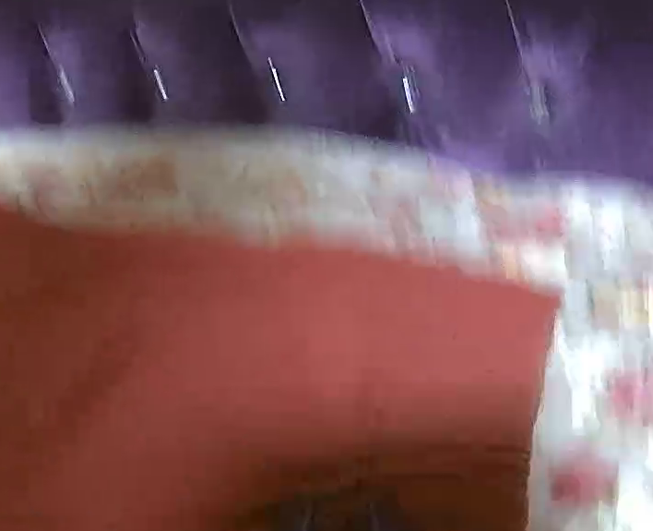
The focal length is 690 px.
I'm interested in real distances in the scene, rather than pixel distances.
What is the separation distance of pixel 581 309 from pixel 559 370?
2.01 inches

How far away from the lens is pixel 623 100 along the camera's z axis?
406 millimetres

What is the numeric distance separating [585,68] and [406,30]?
0.388 feet

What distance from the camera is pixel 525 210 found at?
0.396m

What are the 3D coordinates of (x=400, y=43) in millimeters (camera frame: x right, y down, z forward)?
(48, -148, 442)

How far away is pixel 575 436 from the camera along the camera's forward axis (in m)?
0.225

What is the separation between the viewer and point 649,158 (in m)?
0.413

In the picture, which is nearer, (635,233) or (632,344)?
(632,344)

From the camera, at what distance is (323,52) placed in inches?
18.21

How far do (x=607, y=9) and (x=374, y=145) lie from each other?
18.1 cm

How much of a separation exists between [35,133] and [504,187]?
0.394 metres

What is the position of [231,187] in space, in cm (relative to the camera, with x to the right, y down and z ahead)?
(-5.9, -4.9, 42.7)

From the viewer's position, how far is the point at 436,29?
43.1cm

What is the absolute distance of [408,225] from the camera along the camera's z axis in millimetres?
380

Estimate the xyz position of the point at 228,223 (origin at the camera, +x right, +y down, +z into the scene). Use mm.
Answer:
(-55, -24, 384)

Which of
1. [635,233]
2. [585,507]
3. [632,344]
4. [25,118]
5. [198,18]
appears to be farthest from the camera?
[25,118]

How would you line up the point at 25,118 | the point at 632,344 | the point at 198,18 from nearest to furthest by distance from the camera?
the point at 632,344 < the point at 198,18 < the point at 25,118

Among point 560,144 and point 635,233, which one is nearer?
point 635,233

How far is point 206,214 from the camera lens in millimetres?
395

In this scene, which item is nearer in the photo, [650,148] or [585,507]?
[585,507]

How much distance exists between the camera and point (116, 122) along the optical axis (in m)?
0.539

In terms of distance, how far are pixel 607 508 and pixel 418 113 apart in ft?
1.027

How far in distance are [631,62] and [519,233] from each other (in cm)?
14.5
